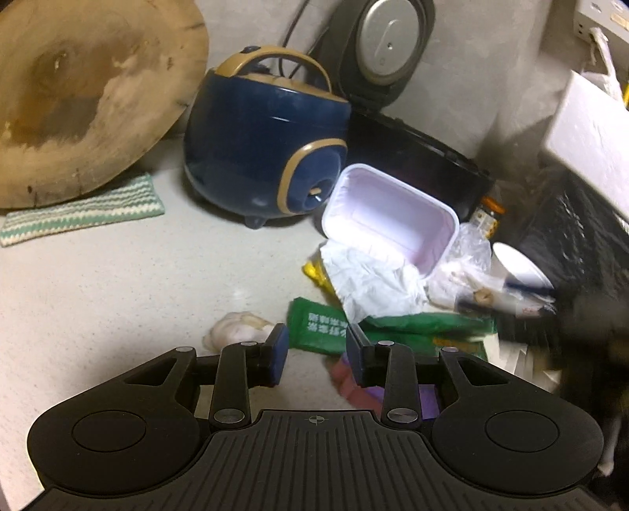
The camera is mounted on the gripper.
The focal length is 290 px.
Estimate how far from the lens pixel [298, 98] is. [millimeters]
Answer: About 274 millimeters
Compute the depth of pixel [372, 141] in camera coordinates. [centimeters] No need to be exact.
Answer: About 44 centimeters
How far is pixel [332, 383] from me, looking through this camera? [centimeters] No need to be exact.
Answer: About 24 centimeters
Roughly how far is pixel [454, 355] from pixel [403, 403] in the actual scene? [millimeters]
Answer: About 33 millimeters
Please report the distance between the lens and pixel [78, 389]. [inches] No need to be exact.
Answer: About 6 inches
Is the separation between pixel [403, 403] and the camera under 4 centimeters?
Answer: No
